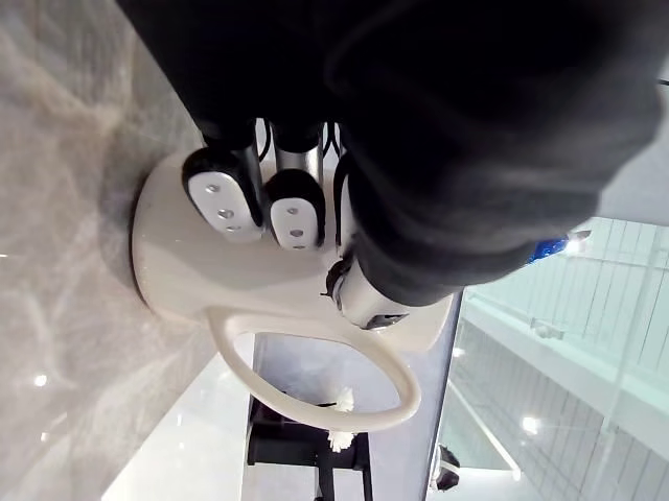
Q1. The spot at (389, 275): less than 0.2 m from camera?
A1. yes

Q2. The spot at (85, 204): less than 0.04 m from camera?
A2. no

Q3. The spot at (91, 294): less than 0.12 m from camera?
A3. yes

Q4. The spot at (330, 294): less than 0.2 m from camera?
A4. yes

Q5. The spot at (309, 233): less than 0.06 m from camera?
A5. no

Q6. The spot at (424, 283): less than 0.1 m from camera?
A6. yes

